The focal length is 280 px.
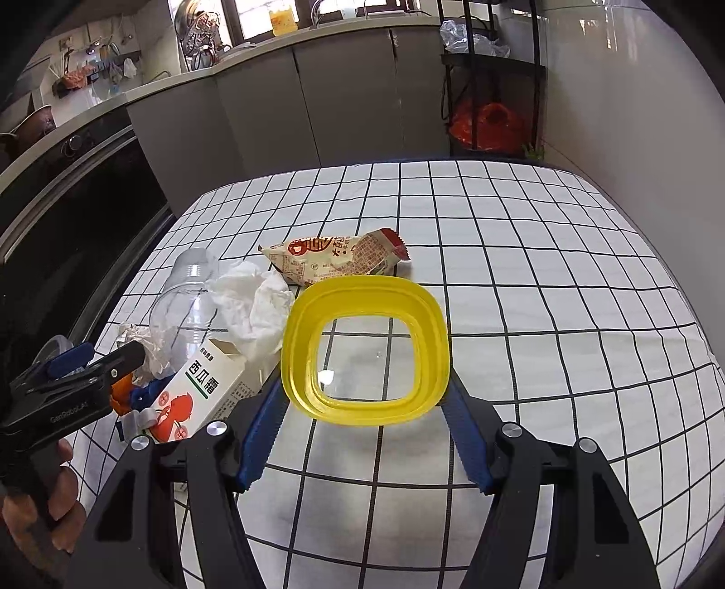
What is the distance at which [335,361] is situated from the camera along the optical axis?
17.9 cm

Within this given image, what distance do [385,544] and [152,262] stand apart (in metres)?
0.44

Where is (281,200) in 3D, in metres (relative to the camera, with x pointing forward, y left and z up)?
(0.346, 0.111, 0.148)

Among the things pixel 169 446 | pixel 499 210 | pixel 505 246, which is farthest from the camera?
pixel 499 210

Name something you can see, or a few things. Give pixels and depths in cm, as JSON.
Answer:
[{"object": "yellow lid", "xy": [365, 351], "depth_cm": 18.0}]

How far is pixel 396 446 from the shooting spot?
0.454 feet

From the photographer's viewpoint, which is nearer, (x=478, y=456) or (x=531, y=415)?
(x=478, y=456)

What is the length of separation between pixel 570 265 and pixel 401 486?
225 millimetres

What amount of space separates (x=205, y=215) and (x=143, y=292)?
0.539 feet

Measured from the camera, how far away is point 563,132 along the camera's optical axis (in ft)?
1.42

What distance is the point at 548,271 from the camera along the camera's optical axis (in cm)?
19.9

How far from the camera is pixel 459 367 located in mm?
162

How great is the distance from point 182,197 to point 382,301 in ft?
3.03

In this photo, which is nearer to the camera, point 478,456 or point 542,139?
point 478,456

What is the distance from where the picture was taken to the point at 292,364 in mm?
116

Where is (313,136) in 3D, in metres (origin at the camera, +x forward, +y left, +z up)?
(0.956, 0.203, 0.697)

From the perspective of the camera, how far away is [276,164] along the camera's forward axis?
106.3 cm

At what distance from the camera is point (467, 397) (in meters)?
0.09
